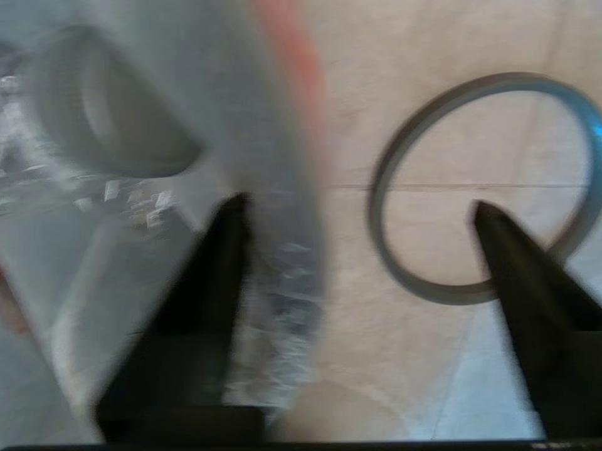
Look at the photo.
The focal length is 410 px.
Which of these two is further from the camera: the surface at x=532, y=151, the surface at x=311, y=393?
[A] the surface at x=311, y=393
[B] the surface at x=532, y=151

A

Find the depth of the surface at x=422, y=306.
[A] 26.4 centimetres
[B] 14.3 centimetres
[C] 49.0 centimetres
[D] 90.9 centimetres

C

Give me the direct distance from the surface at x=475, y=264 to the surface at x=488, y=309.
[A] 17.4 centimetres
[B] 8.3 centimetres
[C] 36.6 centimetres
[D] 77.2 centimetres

B

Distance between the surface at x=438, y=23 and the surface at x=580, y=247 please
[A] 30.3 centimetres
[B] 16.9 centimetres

A

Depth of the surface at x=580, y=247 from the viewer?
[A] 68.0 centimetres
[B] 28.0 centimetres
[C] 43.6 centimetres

C

